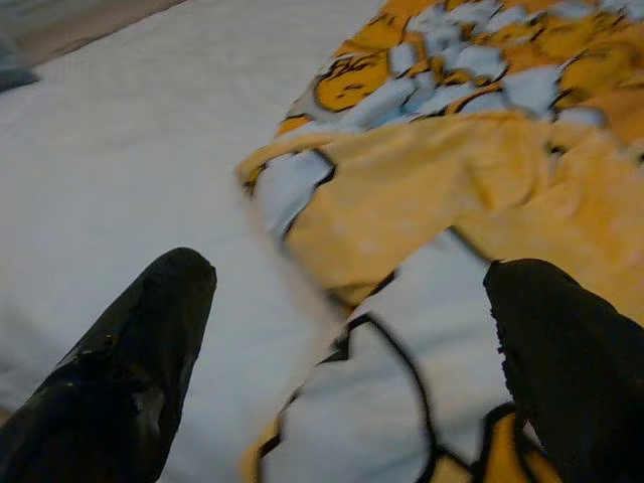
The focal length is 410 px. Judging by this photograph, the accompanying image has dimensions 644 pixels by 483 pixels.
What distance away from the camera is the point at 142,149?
1.819 feet

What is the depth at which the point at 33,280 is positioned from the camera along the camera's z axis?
407 millimetres

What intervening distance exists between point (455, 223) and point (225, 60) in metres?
0.674

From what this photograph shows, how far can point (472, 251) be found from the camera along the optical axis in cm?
23.3

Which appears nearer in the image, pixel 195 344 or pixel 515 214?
pixel 195 344

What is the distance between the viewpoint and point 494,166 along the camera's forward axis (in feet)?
1.043

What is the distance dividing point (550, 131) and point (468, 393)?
0.247m

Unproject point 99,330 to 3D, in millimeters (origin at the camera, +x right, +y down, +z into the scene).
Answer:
(-37, 15, 66)

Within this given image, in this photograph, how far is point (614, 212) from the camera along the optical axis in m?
0.248

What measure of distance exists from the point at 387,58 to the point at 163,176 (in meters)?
0.344

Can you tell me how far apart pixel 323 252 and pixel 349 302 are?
43mm

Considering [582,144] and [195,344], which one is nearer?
[195,344]

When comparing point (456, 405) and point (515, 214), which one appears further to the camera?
point (515, 214)

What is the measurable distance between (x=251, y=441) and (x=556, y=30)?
2.228 ft

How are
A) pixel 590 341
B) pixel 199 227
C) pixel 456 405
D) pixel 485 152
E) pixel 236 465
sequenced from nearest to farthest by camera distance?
pixel 590 341, pixel 456 405, pixel 236 465, pixel 485 152, pixel 199 227

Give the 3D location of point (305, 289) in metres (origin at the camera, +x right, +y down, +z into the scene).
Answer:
(-0.016, 0.041, 0.318)

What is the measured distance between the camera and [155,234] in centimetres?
41.1

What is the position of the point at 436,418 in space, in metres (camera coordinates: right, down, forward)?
(0.051, 0.084, 0.188)

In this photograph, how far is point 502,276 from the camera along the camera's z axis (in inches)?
3.74

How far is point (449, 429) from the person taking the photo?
18.4 centimetres

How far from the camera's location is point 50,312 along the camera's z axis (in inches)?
14.81

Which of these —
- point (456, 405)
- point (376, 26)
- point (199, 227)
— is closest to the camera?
point (456, 405)

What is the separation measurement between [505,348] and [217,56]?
845 mm
